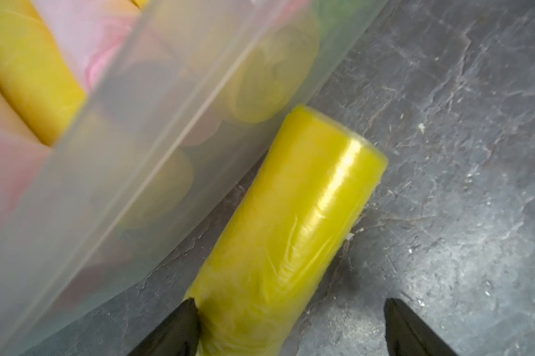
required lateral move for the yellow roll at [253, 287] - left
